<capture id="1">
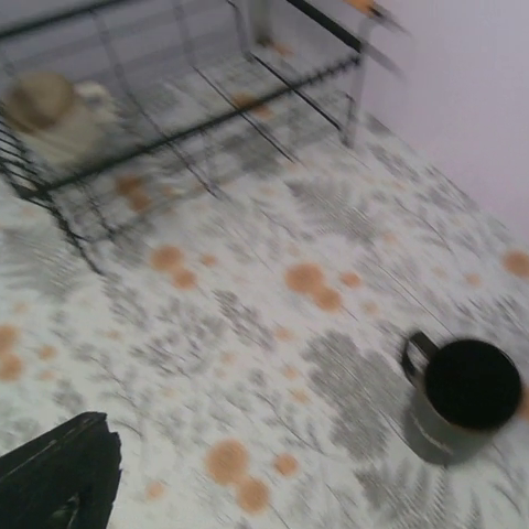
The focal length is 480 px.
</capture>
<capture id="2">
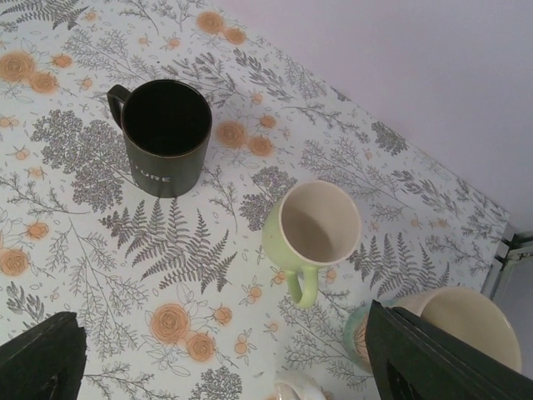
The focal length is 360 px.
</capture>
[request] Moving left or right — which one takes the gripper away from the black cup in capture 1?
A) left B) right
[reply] A
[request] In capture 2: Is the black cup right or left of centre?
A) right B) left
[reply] B
